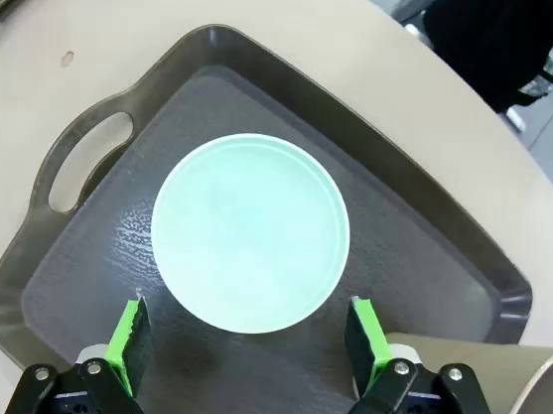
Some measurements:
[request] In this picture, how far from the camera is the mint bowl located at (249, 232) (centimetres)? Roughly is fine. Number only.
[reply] 21
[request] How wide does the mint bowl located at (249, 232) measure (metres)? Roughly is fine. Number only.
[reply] 0.11
